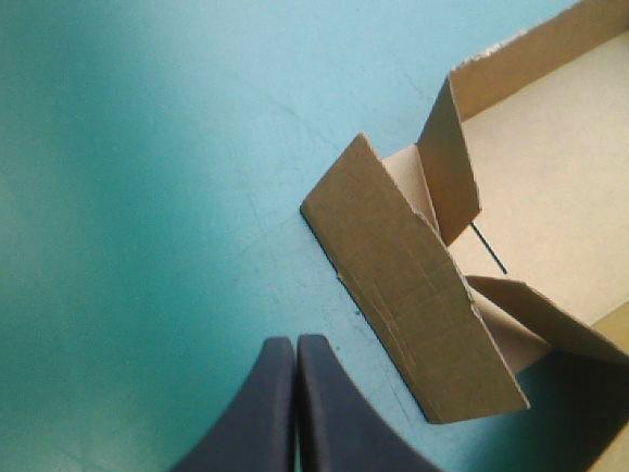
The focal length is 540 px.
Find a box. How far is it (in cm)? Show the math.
Pixel: (409, 260)
Opposite edges: (452, 71), (602, 360)
Size in pixels = sqrt((602 - 452)**2 + (360 - 71)**2) = 326 px
Real size ~ 20.2 cm
Depth = focal length * real size / size in pixels = 540 * 20.2 / 326 = 33.5 cm
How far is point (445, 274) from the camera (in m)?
0.30
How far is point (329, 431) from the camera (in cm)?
7.9
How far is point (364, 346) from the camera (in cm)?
37.8
